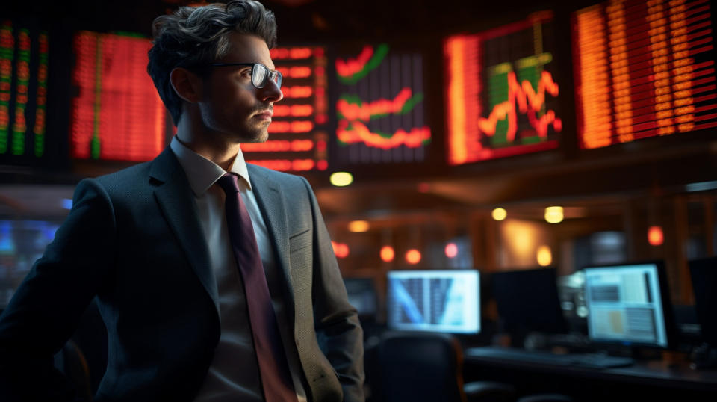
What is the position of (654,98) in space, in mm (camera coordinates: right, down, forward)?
(1534, -532, 2938)

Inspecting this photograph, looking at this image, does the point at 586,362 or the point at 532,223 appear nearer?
the point at 586,362

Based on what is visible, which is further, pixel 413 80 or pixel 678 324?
pixel 413 80

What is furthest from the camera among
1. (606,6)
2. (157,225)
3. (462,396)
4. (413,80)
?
(413,80)

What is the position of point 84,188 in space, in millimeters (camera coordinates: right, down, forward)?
(-489, -22, 1013)

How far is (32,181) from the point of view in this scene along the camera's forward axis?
3369mm

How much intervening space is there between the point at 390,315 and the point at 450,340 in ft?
4.64

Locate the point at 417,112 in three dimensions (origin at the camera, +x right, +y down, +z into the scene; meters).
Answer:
(0.39, -0.59, 3.77)

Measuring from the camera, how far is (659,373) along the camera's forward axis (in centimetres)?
254

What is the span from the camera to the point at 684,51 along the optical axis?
282cm

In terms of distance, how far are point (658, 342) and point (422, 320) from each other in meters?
1.56

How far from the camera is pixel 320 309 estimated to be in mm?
1170

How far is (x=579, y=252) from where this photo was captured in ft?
15.0

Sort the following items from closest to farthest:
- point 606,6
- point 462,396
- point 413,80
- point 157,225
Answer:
1. point 157,225
2. point 462,396
3. point 606,6
4. point 413,80

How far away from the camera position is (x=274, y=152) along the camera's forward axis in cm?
372

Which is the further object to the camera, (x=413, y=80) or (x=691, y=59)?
(x=413, y=80)

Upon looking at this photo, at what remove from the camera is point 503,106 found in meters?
3.50

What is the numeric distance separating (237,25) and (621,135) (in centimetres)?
257

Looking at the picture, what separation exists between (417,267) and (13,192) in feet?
9.27

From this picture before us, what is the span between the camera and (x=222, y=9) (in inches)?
45.3

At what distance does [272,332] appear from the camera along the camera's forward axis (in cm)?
103

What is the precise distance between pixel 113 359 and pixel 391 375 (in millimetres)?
2035

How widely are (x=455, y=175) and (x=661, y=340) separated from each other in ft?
4.92
